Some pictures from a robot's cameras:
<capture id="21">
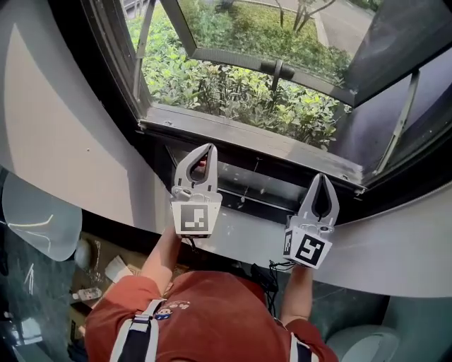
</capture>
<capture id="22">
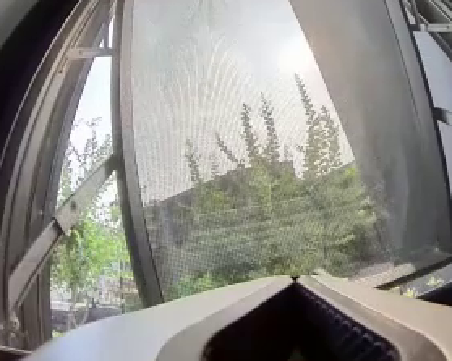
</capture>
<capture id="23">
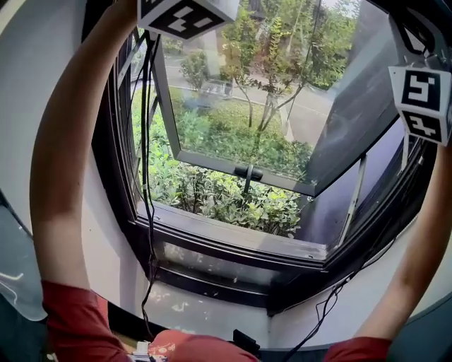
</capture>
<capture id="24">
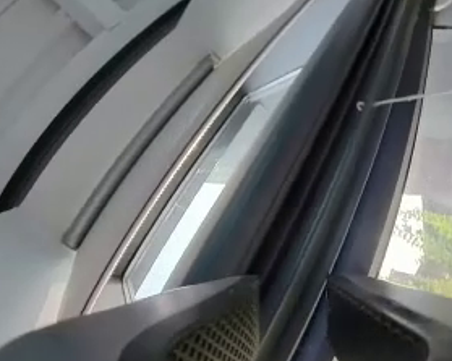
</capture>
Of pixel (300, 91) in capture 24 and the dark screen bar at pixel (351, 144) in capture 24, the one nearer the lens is the dark screen bar at pixel (351, 144) in capture 24.
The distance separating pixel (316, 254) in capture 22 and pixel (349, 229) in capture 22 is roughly 9.0 centimetres.
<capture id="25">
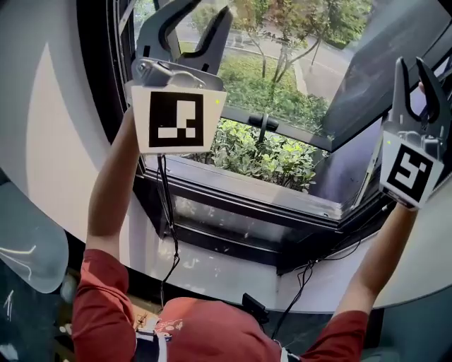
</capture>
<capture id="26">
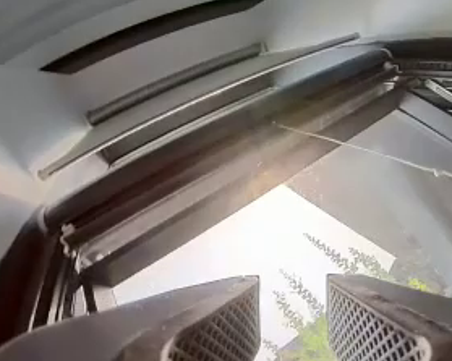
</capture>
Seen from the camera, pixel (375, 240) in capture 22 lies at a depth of 47.0 centimetres.
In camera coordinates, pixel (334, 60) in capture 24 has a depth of 19.3 centimetres.
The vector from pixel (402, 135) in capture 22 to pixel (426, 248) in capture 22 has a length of 29.3 centimetres.
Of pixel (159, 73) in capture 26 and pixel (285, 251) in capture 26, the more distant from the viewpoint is pixel (159, 73) in capture 26.
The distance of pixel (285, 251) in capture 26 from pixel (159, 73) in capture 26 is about 83.1 centimetres.
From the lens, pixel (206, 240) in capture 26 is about 36.0 centimetres away.
